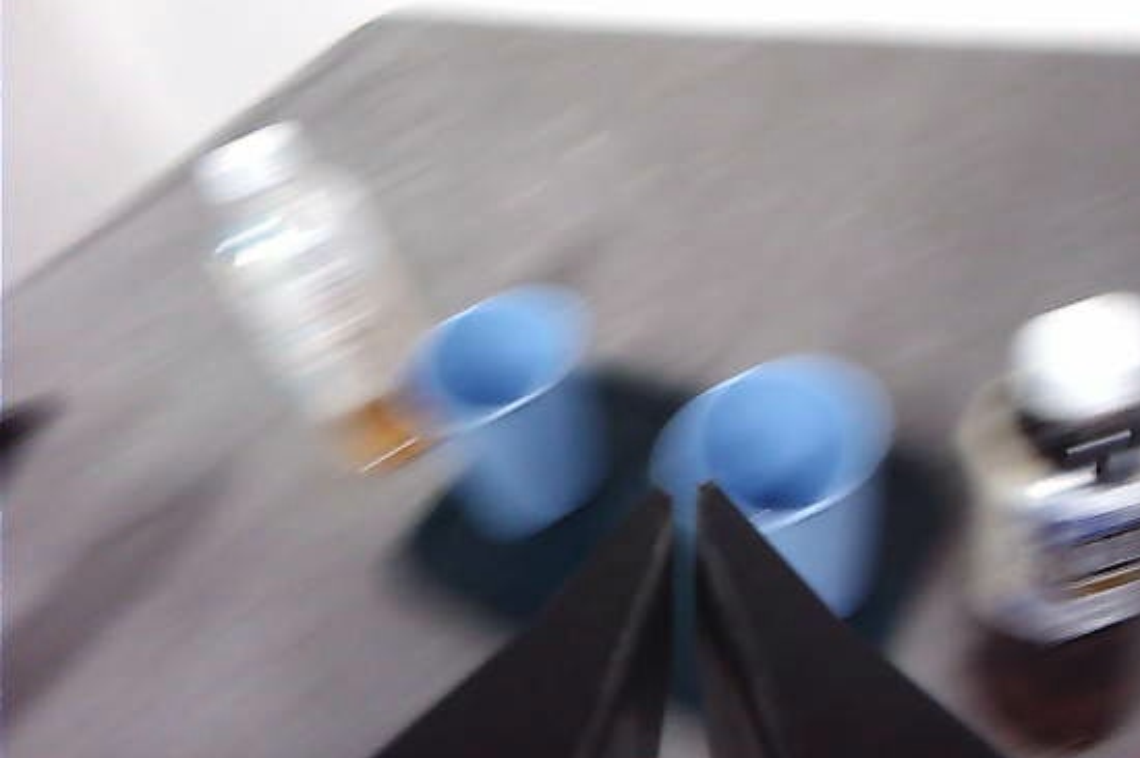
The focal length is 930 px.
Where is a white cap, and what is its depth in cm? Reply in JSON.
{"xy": [1089, 359], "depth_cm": 26.6}
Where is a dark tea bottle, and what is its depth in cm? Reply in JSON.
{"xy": [1085, 446], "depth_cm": 27.6}
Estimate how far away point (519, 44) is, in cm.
94.0
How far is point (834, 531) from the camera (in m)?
0.376
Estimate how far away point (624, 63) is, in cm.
86.8
